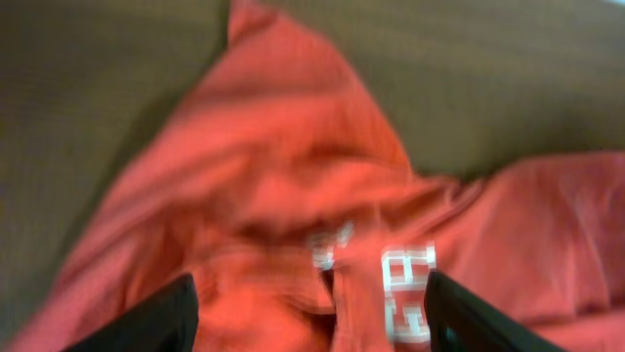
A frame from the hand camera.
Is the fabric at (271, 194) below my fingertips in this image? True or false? False.
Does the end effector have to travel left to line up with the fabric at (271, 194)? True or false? True.
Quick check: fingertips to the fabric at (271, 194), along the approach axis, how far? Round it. About 6in, forward only.
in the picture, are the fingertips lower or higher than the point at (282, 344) The fingertips are higher in the picture.
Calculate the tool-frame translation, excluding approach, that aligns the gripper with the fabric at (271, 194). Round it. Go 1in to the left and 2in down.
